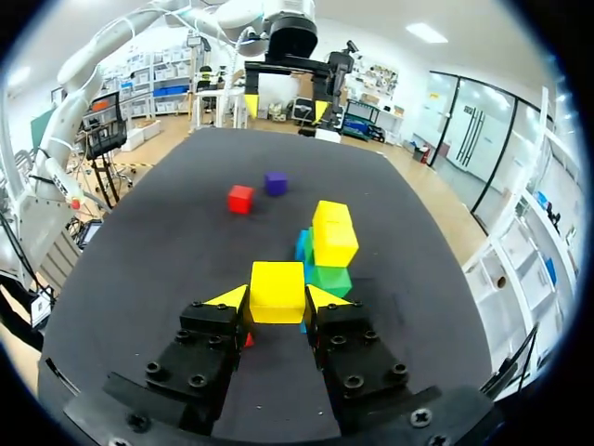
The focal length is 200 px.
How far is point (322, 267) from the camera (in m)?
0.17
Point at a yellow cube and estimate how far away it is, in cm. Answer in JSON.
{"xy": [277, 285], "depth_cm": 10.1}
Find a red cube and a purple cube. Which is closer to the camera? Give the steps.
Red cube: pixel (239, 195), depth ≈ 28.4 cm
Purple cube: pixel (275, 180), depth ≈ 33.3 cm
Compare the depths: 28.4 < 33.3
Closer to the camera: red cube
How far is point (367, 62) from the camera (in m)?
2.99
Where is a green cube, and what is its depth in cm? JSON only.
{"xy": [330, 279], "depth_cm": 16.4}
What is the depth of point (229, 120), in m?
2.88
